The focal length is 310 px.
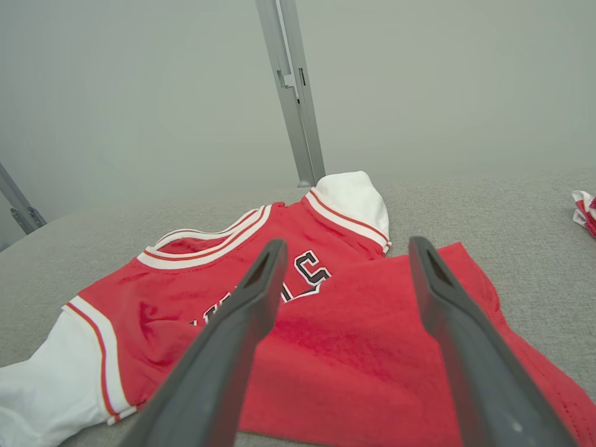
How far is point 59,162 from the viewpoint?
99.6 centimetres

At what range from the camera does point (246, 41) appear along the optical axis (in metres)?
0.66

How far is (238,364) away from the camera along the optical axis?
7.1cm

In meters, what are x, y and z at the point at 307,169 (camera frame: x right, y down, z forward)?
(0.026, -0.138, 0.792)

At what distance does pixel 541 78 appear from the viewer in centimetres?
53.6

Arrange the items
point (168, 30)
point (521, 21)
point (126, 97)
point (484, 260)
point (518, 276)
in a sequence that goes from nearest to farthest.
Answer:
point (518, 276)
point (484, 260)
point (521, 21)
point (168, 30)
point (126, 97)

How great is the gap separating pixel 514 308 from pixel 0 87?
1275mm

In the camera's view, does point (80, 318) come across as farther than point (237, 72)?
No

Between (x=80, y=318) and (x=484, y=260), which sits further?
(x=80, y=318)

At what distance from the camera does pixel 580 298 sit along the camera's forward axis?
202 mm

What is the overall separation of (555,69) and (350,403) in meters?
0.71

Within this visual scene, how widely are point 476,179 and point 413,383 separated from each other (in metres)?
0.32

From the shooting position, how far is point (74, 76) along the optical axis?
0.82m

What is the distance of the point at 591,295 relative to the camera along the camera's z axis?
0.660 feet

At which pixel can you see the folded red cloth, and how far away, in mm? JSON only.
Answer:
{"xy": [361, 336], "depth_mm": 191}

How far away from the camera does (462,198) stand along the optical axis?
0.35 metres

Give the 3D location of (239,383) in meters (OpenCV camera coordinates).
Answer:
(-0.013, 0.036, 0.071)

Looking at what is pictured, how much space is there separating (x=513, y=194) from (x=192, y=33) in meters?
0.70
